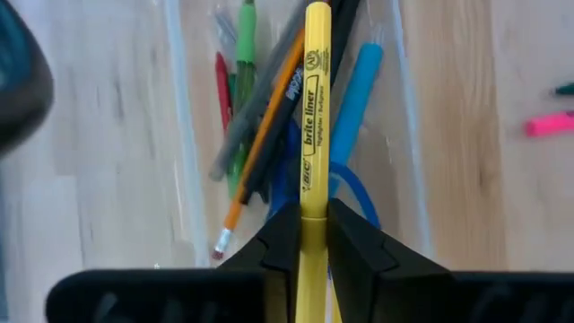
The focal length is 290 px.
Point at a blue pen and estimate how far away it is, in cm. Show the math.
Position in the image: (368, 65)
Edges: (335, 163), (375, 43)
Size in the image = √((375 − 335)² + (163 − 43)²) = 126 px
Real size ≈ 7.1 cm
Depth = focal length × real size ÷ size in the image = 290 × 7.1 ÷ 126 = 16.3 cm
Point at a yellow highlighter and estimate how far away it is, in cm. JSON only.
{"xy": [314, 189], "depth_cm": 9.7}
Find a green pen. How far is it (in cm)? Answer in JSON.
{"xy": [247, 16], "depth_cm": 17.6}
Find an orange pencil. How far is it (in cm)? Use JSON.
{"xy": [296, 54], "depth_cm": 16.7}
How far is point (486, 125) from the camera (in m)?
0.159
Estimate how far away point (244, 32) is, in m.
0.177
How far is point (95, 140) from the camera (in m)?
0.236
